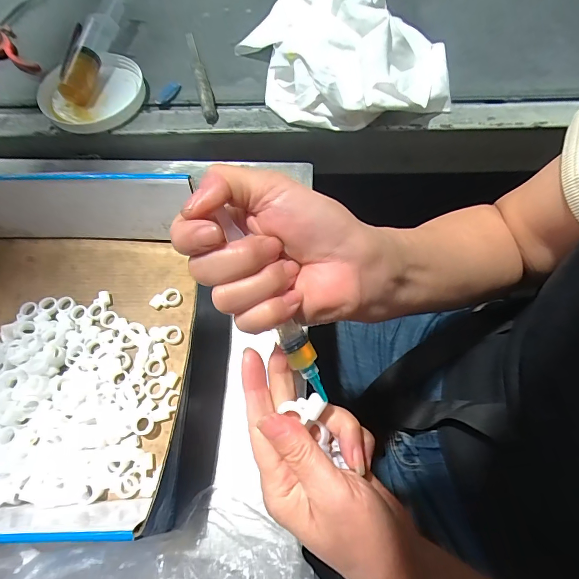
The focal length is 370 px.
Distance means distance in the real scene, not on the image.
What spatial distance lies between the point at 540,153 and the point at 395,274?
0.407 meters

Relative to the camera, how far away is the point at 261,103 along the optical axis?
49.0 centimetres

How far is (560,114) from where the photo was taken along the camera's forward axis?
44.5cm

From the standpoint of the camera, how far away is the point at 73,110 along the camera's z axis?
46.7 cm

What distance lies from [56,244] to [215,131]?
22.9 centimetres

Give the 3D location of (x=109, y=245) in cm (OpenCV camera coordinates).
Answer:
(-20.2, -5.0, 41.6)

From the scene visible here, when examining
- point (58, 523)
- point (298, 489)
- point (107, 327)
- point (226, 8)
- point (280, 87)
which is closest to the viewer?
point (298, 489)

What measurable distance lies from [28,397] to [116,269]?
0.146 m

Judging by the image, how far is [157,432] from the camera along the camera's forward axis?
1.081 feet

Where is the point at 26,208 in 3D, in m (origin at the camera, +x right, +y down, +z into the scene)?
(-0.272, -0.084, 0.384)

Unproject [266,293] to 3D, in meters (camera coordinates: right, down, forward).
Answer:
(-0.012, 0.002, 0.186)

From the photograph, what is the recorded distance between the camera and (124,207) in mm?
382

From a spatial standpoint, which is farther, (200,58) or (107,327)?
(200,58)

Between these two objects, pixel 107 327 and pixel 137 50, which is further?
pixel 137 50

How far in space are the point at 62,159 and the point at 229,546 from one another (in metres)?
0.493

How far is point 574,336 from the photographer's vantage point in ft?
0.724

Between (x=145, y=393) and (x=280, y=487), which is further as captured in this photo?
(x=145, y=393)

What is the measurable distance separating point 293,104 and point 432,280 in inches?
12.12

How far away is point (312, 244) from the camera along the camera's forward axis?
0.630 feet

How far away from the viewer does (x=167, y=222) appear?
39.3 cm

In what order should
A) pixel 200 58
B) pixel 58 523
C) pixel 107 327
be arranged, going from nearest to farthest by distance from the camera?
1. pixel 58 523
2. pixel 107 327
3. pixel 200 58

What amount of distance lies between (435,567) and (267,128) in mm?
453

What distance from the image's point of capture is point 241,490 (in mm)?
313
